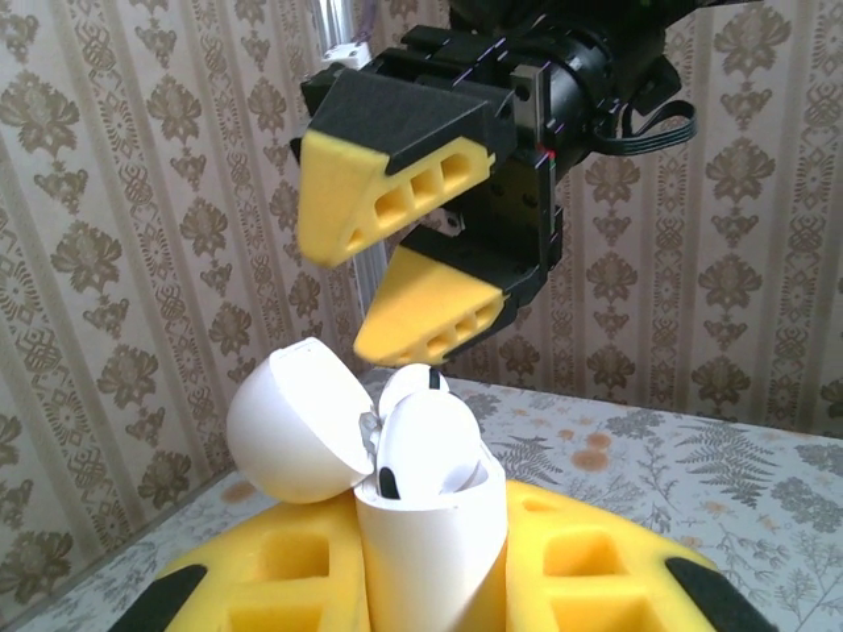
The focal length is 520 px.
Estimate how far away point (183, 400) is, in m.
0.62
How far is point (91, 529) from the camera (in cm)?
54.0
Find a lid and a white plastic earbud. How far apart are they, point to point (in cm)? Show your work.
Lid: at (297, 447), depth ≈ 6.2 cm
White plastic earbud: at (428, 448), depth ≈ 7.0 cm
Offset across the image ≈ 1.6 cm
Depth offset = 7.0 − 6.2 = 0.8 cm
Straight-line distance = √(offset across the image² + depth offset²) = √(1.6² + 0.8²) = 1.8 cm
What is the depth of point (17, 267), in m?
0.47
